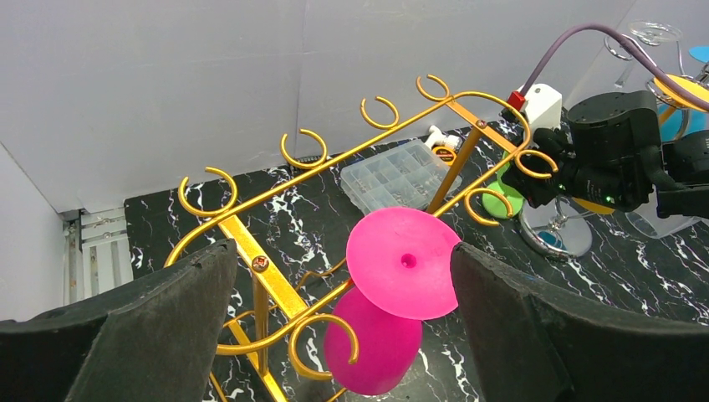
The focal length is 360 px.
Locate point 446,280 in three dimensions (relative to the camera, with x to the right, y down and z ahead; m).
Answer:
(0.057, 0.043, 0.207)

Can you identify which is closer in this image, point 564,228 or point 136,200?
point 136,200

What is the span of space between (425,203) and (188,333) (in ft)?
1.911

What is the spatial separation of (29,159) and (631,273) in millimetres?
1010

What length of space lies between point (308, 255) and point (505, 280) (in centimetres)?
50.7

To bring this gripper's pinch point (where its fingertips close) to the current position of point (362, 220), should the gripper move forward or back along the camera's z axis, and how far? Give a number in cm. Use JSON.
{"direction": "forward", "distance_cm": 7.5}

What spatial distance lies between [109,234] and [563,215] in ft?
2.641

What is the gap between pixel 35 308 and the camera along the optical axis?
45.4cm

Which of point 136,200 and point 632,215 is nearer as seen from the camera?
point 136,200

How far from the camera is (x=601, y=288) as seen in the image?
0.635 metres

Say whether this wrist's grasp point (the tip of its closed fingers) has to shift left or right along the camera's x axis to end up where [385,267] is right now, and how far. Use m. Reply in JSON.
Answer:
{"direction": "right", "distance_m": 0.024}

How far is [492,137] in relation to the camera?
315 mm

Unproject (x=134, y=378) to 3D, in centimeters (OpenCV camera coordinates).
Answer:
(-4.7, 3.9, 7.9)

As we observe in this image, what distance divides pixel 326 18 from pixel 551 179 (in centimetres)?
38.0

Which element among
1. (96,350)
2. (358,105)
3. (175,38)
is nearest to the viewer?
(96,350)

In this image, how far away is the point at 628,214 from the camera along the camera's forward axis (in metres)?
0.767

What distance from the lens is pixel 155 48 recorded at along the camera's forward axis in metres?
0.460

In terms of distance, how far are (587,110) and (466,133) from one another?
1.689ft

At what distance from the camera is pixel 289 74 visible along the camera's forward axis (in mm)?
571

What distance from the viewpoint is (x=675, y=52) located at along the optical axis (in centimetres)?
52.9

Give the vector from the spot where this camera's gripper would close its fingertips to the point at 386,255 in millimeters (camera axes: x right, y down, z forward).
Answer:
(25, 13, 65)

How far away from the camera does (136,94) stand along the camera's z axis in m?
0.493

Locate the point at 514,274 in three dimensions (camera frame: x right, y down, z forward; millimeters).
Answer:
(48, 20, 105)

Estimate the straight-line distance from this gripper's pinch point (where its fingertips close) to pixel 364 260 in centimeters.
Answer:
6.2

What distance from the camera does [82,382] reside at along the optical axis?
6.4cm

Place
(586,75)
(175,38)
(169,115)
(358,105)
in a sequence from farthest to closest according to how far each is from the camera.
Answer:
(586,75)
(358,105)
(169,115)
(175,38)

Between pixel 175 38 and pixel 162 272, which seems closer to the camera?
pixel 162 272
